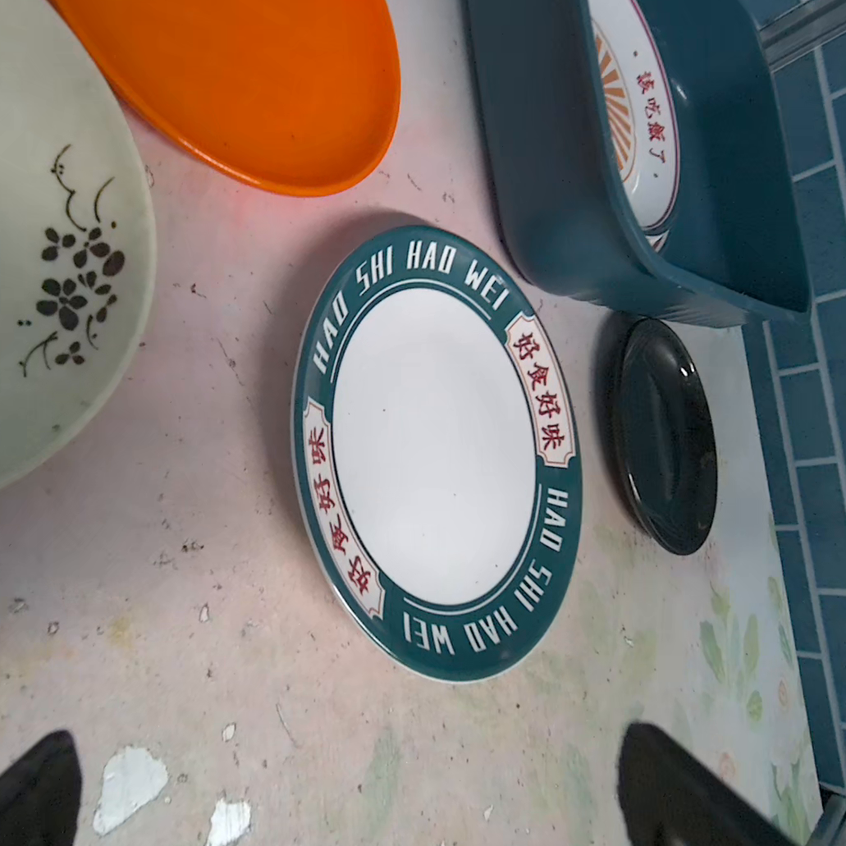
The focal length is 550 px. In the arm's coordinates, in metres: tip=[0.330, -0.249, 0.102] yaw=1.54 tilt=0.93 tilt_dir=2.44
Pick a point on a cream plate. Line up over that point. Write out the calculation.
Cream plate: pixel (436, 463)
Spot straight below the gripper: (144, 674)
Offset right in the image ≈ 0.122 m
Offset up in the image ≈ 0.068 m
Image right, in the arm's axes = (cos(yaw), sin(yaw)) = (cos(1.54), sin(1.54)) = (0.031, 1.000)
Image up, in the arm's axes = (-sin(yaw), cos(yaw)) = (-1.000, 0.031)
Move = offset right × image right + offset up × image up = 0.122 × (0.031, 1.000) + 0.068 × (-1.000, 0.031) = (-0.064, 0.124) m
New position = tip + move = (0.330, -0.249) + (-0.064, 0.124) = (0.266, -0.125) m
Length of the move = √((-0.064)² + 0.124²) = 0.140 m
Lined up to begin with (within 0.02 m)? 0.140 ≥ 0.02, so no
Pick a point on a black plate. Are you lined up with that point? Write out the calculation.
Black plate: pixel (660, 418)
Spot straight below the gripper: (144, 674)
Offset right in the image ≈ 0.352 m
Offset up in the image ≈ 0.119 m
Image right, in the arm's axes = (cos(yaw), sin(yaw)) = (cos(1.54), sin(1.54)) = (0.031, 1.000)
Image up, in the arm's axes = (-sin(yaw), cos(yaw)) = (-1.000, 0.031)
Move = offset right × image right + offset up × image up = 0.352 × (0.031, 1.000) + 0.119 × (-1.000, 0.031) = (-0.108, 0.356) m
New position = tip + move = (0.330, -0.249) + (-0.108, 0.356) = (0.222, 0.107) m
Length of the move = √((-0.108)² + 0.356²) = 0.372 m
Lined up (within 0.02 m)? 0.372 ≥ 0.02, so no
